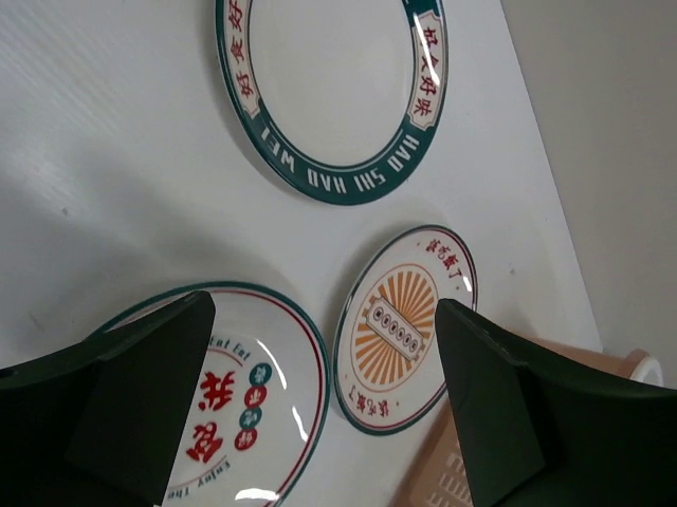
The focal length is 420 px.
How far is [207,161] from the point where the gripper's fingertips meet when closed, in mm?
139

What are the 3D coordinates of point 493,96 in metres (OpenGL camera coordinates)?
(0.160, 0.166, -0.426)

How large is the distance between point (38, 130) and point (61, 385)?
0.169m

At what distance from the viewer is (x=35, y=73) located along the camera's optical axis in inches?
7.26

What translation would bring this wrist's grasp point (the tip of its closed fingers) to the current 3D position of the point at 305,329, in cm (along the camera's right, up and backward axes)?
(-1.7, -3.4, -14.4)

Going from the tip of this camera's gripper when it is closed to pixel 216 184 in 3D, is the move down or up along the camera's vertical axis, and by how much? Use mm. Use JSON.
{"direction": "up", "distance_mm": 61}

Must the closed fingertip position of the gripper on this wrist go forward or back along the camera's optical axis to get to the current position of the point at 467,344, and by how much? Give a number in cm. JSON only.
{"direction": "back", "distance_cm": 3.7}

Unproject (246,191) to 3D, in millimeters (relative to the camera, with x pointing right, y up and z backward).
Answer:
(-58, 42, -264)

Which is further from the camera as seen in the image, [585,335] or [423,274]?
[585,335]

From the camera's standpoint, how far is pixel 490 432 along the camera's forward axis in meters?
0.096

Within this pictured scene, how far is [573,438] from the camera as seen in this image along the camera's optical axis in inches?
2.43

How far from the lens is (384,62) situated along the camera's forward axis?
12.54 inches

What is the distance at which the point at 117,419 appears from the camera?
0.089 metres

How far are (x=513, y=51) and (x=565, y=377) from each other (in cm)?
45.6

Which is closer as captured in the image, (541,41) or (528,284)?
(541,41)

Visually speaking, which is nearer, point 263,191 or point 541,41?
point 263,191

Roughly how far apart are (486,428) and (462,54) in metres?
0.372

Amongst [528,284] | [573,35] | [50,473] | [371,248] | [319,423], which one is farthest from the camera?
[528,284]

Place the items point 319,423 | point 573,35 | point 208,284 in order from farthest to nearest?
point 573,35, point 319,423, point 208,284

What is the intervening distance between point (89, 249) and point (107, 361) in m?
0.152

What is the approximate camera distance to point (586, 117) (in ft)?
1.498

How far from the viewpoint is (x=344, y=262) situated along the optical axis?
331 millimetres

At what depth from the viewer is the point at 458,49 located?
1.232ft

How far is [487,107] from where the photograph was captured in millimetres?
423

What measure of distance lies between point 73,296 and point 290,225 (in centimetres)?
13.6

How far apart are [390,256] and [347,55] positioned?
15.9cm

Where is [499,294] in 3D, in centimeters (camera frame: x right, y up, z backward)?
(20.2, -4.6, -51.9)
